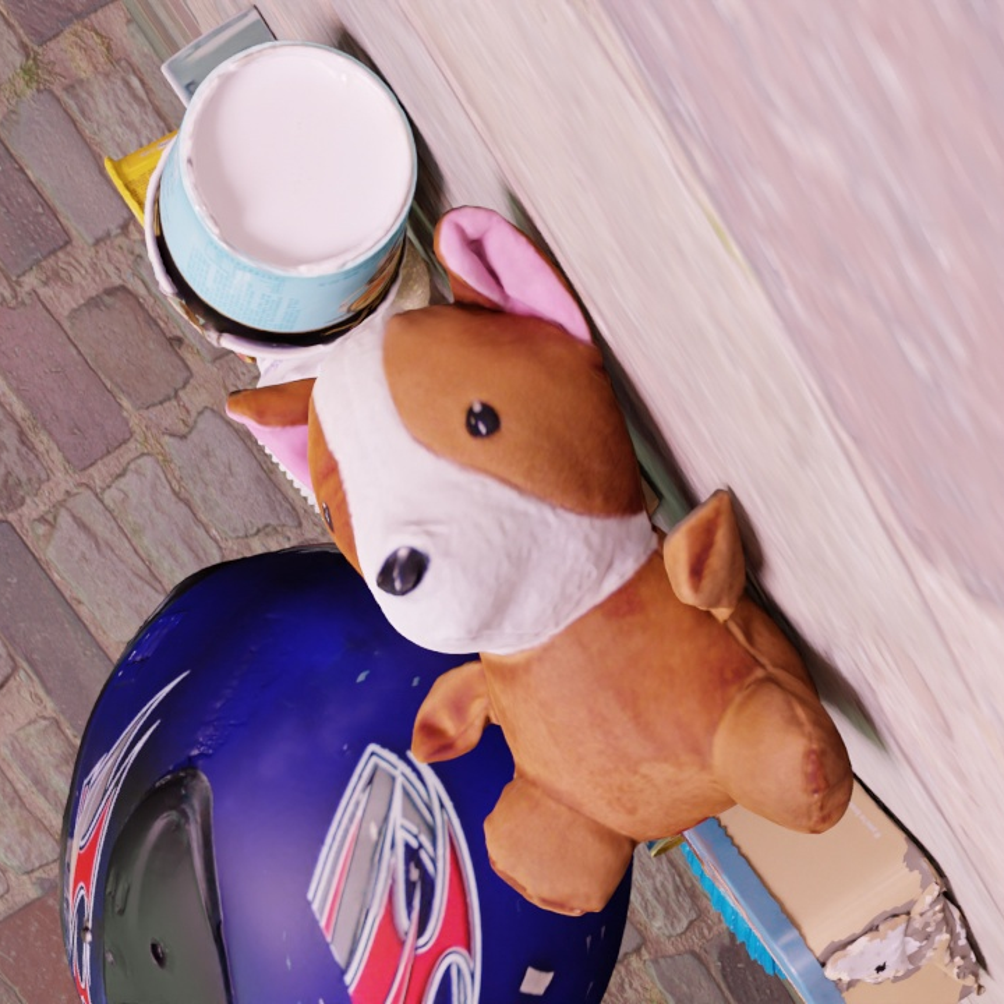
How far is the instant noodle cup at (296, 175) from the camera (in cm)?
47.6
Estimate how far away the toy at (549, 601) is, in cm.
38.2
